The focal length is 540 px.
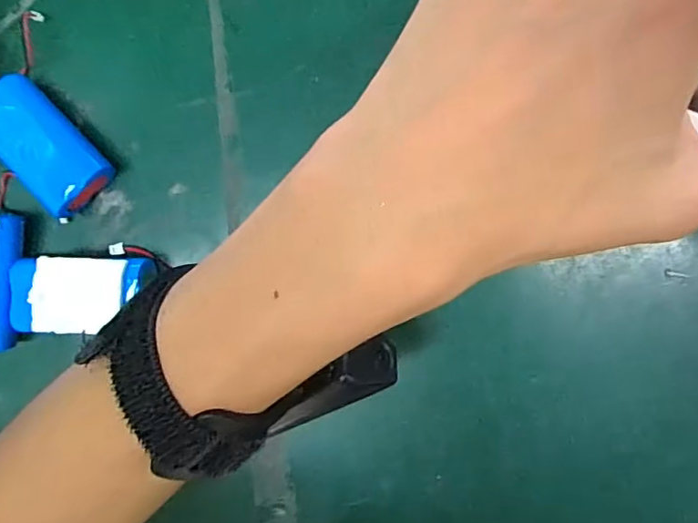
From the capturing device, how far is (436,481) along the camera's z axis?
0.878 ft

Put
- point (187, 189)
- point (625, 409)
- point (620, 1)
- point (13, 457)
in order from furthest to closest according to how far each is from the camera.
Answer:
1. point (187, 189)
2. point (625, 409)
3. point (13, 457)
4. point (620, 1)

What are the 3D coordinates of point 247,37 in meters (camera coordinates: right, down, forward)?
(-0.049, -0.110, 0.260)

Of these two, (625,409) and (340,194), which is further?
(625,409)

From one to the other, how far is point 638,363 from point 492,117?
0.18 meters

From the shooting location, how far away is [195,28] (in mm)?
263

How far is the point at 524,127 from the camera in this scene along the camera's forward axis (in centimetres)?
11.8

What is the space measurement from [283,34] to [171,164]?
0.08 meters

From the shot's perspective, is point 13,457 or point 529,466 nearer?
point 13,457

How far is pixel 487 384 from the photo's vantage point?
10.22 inches

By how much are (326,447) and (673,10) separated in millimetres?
233

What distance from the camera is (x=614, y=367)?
0.810 feet

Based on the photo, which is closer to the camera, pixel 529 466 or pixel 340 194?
pixel 340 194

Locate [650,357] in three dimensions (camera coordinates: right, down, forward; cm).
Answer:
(13.7, 4.3, 24.3)

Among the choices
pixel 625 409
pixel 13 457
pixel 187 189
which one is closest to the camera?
pixel 13 457

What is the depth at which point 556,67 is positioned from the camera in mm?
116

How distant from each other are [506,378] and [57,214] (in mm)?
231

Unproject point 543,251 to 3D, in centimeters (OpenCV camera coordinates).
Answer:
(4.9, -0.3, 13.4)

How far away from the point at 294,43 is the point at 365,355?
0.15m

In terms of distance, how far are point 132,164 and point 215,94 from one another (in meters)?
0.06

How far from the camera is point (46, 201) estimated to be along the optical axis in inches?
10.62

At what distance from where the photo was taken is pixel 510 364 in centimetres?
25.8

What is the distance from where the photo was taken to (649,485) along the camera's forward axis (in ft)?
0.82
